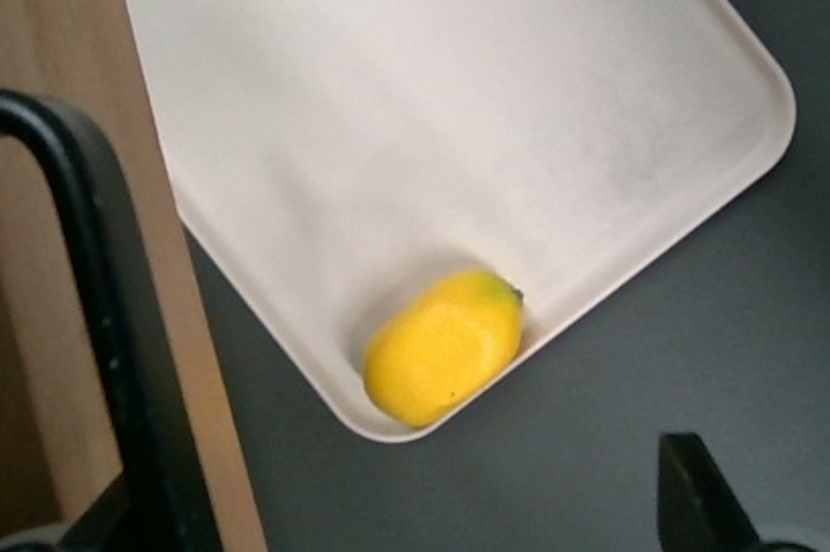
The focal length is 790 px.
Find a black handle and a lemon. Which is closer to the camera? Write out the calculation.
Black handle: pixel (114, 301), depth ~ 11.1 cm
Lemon: pixel (447, 348), depth ~ 34.3 cm
Depths: 11.1 < 34.3
Closer to the camera: black handle
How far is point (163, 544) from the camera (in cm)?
11.2
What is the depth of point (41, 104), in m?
0.116
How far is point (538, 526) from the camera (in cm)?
39.0
